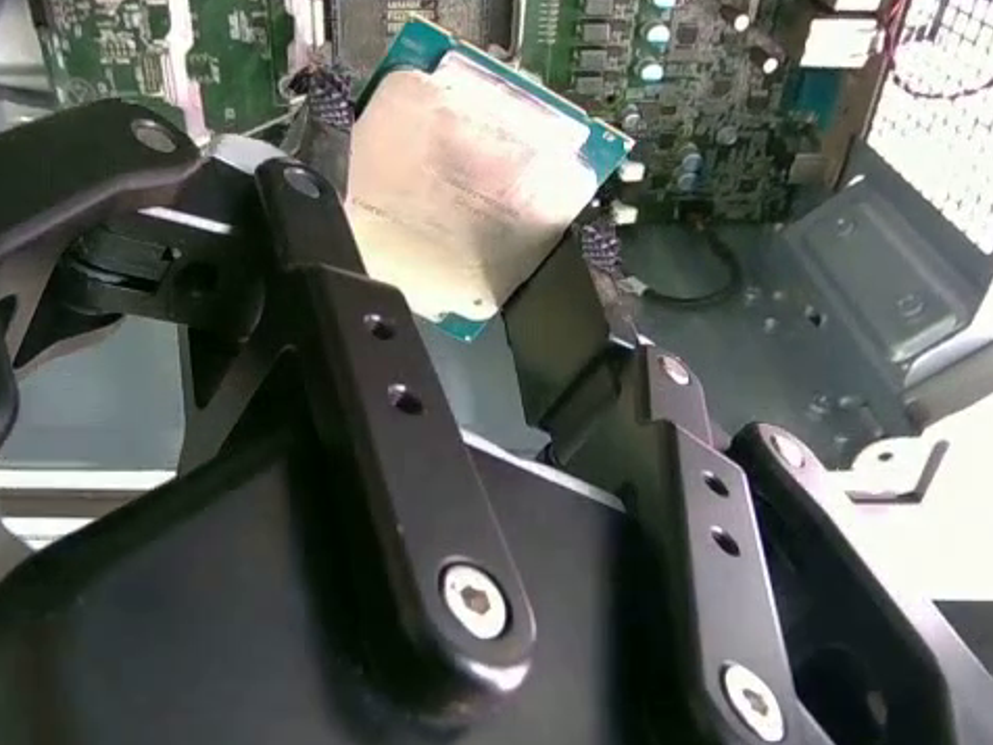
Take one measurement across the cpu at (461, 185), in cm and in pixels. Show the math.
True span ≈ 4.2 cm
Opposite edges: (355, 119), (553, 243)
Span in pixels = √((553 - 355)² + (243 - 119)²) = 234 px
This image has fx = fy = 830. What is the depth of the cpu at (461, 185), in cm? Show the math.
Distance = focal length × true span / span in pixels = 830 × 4.2 / 234 = 14.9 cm
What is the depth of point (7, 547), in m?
0.063
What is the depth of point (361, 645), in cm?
6.2
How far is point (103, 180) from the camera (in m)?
0.090
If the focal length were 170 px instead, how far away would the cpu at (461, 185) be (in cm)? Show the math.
Distance = focal length × true span / span in pixels = 170 × 4.2 / 234 = 3.1 cm
